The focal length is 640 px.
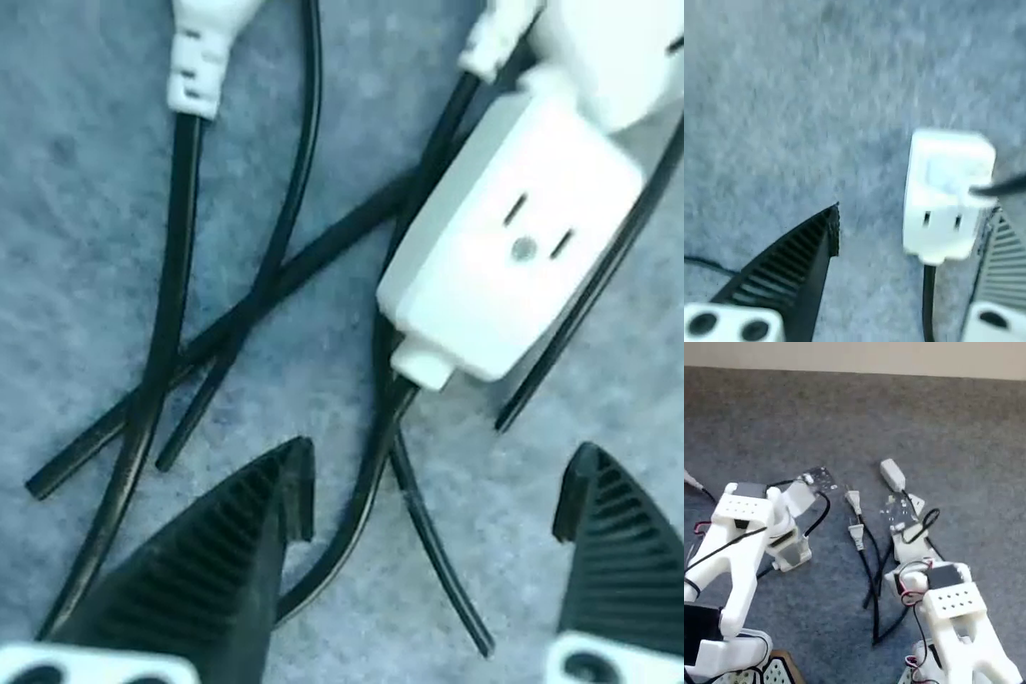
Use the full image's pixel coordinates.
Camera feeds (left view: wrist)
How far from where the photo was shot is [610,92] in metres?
0.117

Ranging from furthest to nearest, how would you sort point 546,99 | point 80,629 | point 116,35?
point 116,35 → point 546,99 → point 80,629

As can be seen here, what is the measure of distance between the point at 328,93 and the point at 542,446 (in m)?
0.088

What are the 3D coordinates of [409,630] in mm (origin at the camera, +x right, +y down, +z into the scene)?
(15, 65, 146)

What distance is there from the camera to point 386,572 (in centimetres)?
14.4

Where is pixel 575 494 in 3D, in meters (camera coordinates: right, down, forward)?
(0.039, 0.026, 0.107)

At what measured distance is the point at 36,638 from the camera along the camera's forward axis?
0.142m

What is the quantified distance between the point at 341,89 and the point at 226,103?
0.023m

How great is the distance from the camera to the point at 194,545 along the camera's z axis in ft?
0.315

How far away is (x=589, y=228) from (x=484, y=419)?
0.155ft

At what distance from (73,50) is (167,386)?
0.224 feet

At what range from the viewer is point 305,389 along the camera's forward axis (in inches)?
5.42

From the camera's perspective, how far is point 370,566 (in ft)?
0.471

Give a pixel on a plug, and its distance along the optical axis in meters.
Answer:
[201, 51], 0.121 meters

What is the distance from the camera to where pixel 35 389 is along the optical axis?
13.6cm

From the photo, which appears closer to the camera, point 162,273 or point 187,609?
point 187,609

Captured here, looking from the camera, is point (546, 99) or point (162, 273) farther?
point (162, 273)

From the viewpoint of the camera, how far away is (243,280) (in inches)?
5.28
